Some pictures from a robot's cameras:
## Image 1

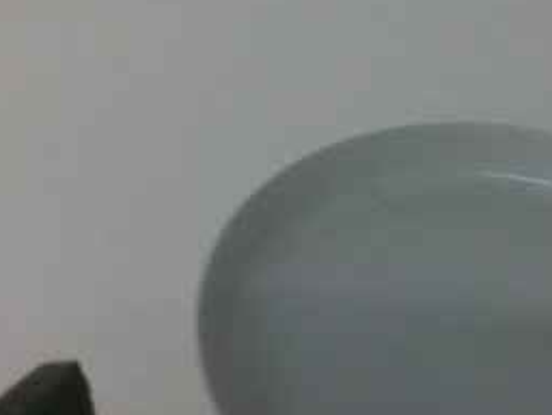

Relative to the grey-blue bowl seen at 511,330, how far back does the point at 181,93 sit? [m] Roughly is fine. About 0.10 m.
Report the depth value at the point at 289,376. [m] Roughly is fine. About 0.28 m.
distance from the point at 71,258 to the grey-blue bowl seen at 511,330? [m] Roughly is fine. About 0.14 m.
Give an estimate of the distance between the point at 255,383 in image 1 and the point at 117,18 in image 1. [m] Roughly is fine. About 0.22 m.
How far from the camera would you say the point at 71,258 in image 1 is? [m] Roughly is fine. About 0.32 m.
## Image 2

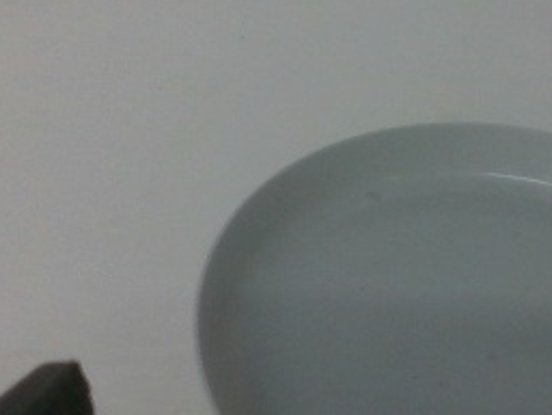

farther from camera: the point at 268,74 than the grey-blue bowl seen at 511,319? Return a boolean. True
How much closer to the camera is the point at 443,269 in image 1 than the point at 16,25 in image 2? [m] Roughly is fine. 0.12 m.
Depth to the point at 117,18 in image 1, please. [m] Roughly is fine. About 0.44 m.
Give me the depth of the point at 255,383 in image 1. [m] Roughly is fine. About 0.28 m.
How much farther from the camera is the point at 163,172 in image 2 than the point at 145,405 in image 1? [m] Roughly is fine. 0.08 m.
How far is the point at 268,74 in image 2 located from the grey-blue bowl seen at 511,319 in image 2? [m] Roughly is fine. About 0.16 m.
